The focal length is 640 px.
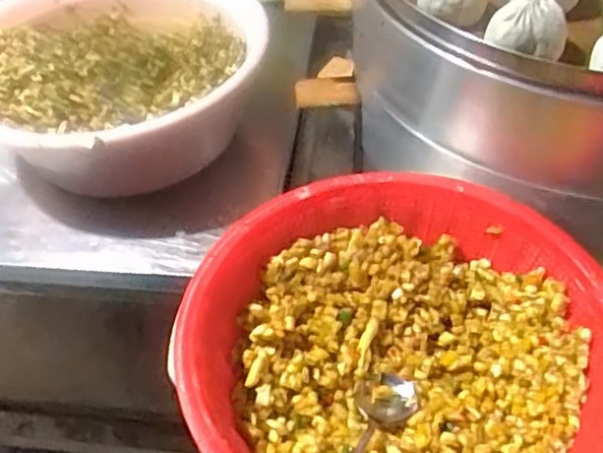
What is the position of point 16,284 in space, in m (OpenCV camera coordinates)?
(-0.307, 0.063, 0.698)

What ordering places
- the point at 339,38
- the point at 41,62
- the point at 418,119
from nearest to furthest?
the point at 418,119, the point at 41,62, the point at 339,38

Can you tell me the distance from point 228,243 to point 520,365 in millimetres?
255

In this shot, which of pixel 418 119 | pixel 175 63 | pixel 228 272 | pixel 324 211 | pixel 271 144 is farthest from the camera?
pixel 271 144

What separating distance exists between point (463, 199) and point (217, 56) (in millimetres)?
387

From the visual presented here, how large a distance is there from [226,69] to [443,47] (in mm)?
309

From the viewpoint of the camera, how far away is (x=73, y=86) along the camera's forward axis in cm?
69.3

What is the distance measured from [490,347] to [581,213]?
0.487 feet

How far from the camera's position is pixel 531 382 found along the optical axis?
0.496 meters

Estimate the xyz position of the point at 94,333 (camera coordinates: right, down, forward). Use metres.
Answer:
(-0.436, 0.227, 1.362)

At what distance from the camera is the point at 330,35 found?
1.103 metres

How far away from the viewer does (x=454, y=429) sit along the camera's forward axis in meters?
0.487

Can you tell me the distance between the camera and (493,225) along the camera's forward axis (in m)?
0.556

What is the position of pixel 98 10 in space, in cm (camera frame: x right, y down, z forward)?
(-25.8, -27.4, 84.6)

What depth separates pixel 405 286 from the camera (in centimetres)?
55.8

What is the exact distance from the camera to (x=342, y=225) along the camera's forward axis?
1.917 ft

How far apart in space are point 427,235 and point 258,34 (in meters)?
0.323

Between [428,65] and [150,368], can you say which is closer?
[428,65]

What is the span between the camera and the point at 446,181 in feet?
1.843

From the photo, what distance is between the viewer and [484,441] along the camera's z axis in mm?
488

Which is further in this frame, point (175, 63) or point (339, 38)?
point (339, 38)

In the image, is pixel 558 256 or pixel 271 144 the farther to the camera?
pixel 271 144

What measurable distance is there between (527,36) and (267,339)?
1.057 ft
